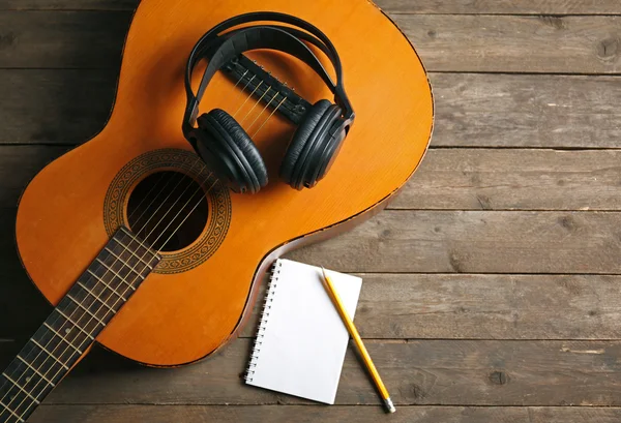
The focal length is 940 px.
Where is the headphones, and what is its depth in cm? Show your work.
Pixel: (230, 132)
Edges: (253, 12), (292, 186)
Size in the image = sqrt((292 - 253)**2 + (186 - 12)**2) = 178 px
Physical size ~ 17.7 cm
Distance = focal length * physical size / size in the image = 940 * 17.7 / 178 = 93.5 cm
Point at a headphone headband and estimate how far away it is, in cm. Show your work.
Pixel: (256, 42)
Edges: (187, 61), (334, 49)
Size in the image = sqrt((334 - 187)**2 + (61 - 49)**2) = 147 px
Physical size ~ 15.5 cm
Distance = focal length * physical size / size in the image = 940 * 15.5 / 147 = 99.1 cm
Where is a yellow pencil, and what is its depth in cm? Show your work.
Pixel: (358, 342)
Edges: (321, 268), (393, 412)
Size in the image = sqrt((393 - 321)**2 + (412 - 268)**2) = 161 px
Physical size ~ 18.2 cm
Distance = focal length * physical size / size in the image = 940 * 18.2 / 161 = 106.3 cm
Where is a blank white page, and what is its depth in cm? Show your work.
Pixel: (302, 333)
Edges: (291, 394), (315, 267)
Size in the image = sqrt((315 - 291)**2 + (394 - 267)**2) = 129 px
Physical size ~ 14.6 cm
Distance = focal length * physical size / size in the image = 940 * 14.6 / 129 = 106.4 cm
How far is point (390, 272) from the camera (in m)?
1.096
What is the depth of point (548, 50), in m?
1.152
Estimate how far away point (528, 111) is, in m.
1.136
